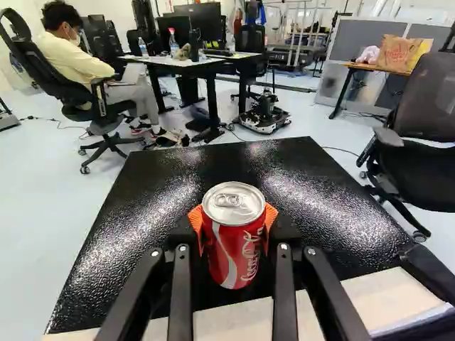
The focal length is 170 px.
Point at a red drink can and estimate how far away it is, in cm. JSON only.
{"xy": [235, 238], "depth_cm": 13.4}
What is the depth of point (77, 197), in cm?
136.2
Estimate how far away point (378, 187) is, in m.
1.143
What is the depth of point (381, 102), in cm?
256.5
